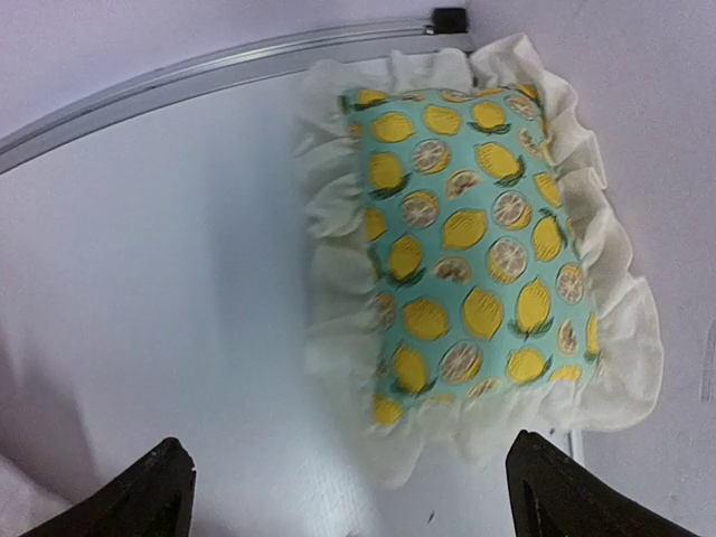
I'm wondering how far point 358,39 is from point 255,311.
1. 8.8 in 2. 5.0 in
1
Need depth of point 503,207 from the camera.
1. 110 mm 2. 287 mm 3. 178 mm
3
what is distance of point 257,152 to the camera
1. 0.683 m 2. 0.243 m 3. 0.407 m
2
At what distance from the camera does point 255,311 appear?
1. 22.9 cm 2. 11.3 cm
1
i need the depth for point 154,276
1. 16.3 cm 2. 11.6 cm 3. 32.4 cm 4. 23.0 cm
4
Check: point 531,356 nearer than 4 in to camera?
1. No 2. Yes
1
